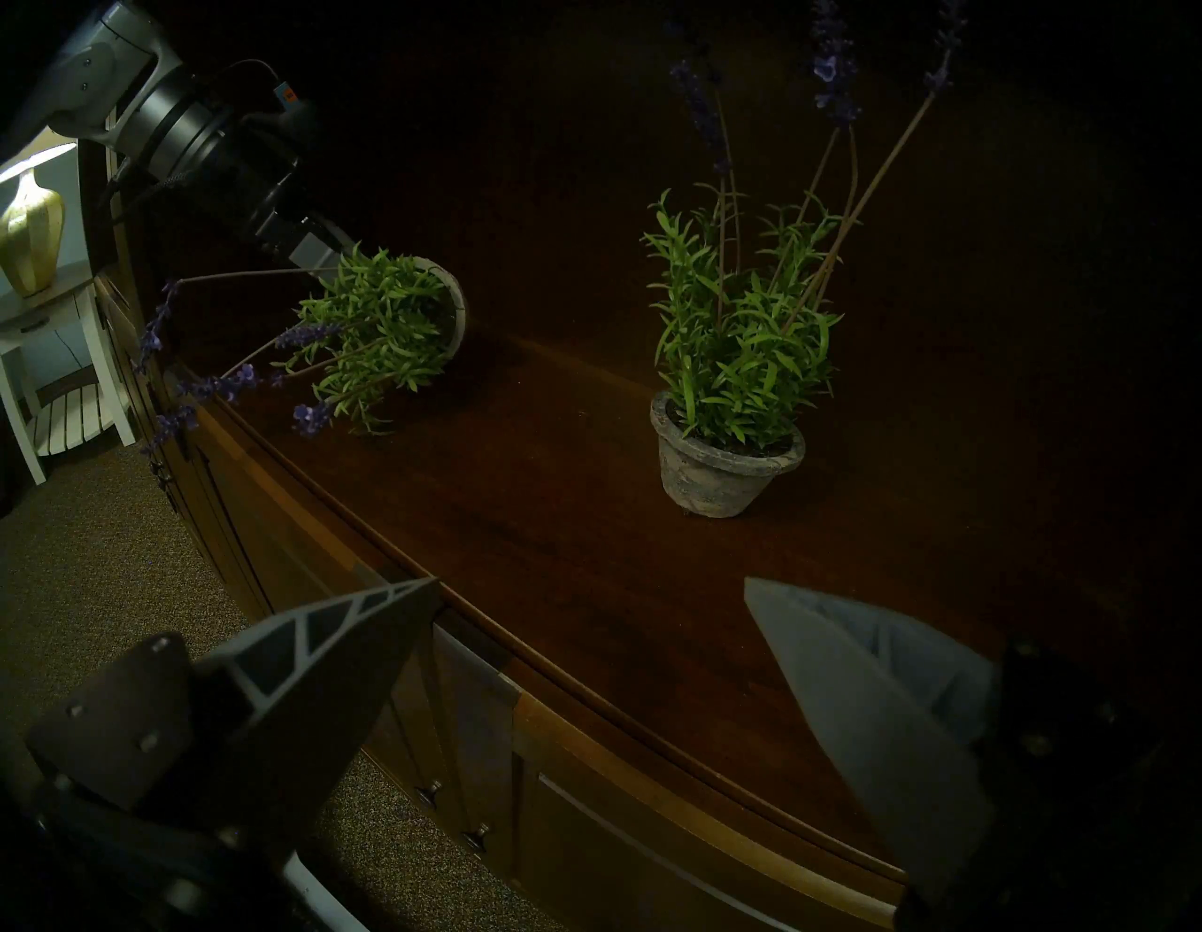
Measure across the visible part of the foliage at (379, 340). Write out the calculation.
True size ≈ 9.2 cm
Opposite edges: (324, 295), (429, 381)
Size in pixels = √((429 − 324)² + (381 − 295)²) = 136 px
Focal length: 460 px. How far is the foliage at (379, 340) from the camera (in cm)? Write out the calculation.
Distance = focal length × true size / size in pixels = 460 × 9.2 / 136 = 31.1 cm
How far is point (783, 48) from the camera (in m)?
0.26
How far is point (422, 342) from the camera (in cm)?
32.7
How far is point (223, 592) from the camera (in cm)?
101.3
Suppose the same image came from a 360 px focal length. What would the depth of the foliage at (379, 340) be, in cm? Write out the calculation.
Distance = focal length × true size / size in pixels = 360 × 9.2 / 136 = 24.4 cm
